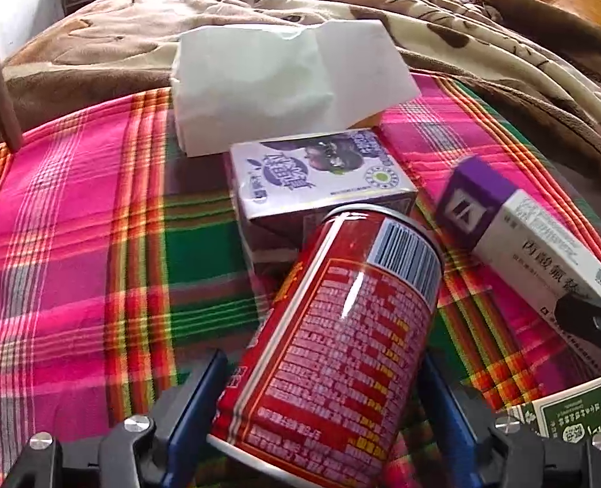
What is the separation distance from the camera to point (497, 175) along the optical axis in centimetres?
14.7

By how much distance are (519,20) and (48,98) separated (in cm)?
121.7

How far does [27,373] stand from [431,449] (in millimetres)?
168

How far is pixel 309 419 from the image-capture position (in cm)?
7.5

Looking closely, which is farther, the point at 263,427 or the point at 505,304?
the point at 505,304

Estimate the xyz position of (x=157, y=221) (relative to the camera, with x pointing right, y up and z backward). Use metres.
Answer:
(-0.073, 0.012, -0.171)

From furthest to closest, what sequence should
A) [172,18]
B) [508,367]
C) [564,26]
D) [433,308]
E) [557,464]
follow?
[564,26]
[172,18]
[508,367]
[433,308]
[557,464]

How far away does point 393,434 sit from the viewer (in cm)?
8.2

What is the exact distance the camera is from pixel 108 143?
0.212 meters

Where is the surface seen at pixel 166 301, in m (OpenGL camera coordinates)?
(-0.057, -0.024, -0.143)

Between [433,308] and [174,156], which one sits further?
[174,156]

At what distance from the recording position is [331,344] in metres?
0.086

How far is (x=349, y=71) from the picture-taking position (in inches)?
7.10

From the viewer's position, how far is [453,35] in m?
0.526

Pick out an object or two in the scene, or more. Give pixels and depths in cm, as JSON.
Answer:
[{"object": "tissue pack", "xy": [280, 91], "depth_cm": 18.2}, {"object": "purple drink carton", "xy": [319, 187], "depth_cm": 13.8}, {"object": "red drink can", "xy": [342, 343], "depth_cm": 8.6}]

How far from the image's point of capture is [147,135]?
0.217 meters

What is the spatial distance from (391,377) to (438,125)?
0.722 ft

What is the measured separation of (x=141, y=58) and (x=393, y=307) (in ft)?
1.611
